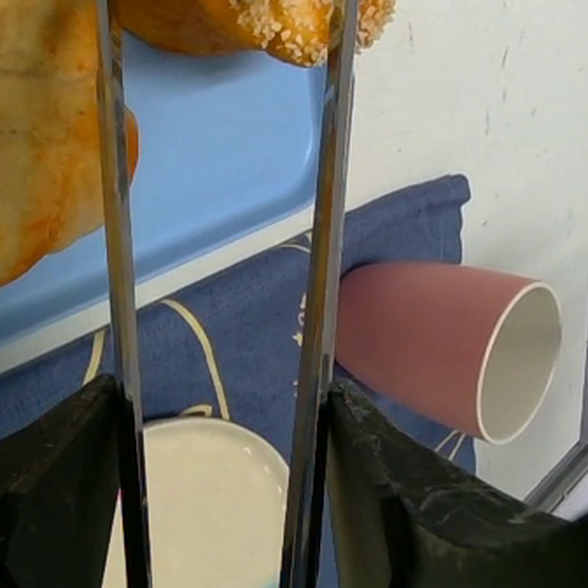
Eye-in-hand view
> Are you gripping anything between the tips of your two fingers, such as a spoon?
No, no spoon
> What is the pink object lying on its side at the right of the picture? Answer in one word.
Mug
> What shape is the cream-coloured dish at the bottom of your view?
Round
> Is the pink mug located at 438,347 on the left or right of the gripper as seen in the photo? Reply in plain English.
Right, as far as I can tell.
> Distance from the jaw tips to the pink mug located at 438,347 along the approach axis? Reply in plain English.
About 11.1 centimeters along the axis.
